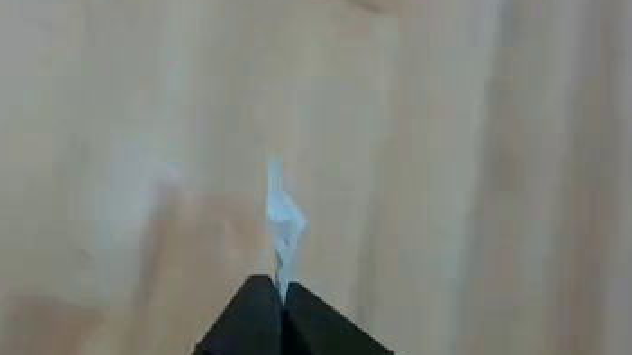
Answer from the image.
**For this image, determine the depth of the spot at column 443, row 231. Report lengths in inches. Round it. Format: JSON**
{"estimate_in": 10}

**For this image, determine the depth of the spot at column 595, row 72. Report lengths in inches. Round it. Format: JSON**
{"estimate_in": 12}

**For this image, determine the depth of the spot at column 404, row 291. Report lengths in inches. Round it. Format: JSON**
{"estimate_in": 10}

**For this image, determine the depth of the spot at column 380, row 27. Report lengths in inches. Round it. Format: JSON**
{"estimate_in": 10}

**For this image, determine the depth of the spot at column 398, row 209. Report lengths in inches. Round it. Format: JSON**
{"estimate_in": 10}

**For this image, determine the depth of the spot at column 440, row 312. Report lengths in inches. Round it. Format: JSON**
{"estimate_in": 10}

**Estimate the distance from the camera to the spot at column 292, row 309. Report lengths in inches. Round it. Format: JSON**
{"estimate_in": 4}

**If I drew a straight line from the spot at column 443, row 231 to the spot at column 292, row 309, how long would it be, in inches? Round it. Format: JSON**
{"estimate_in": 7}

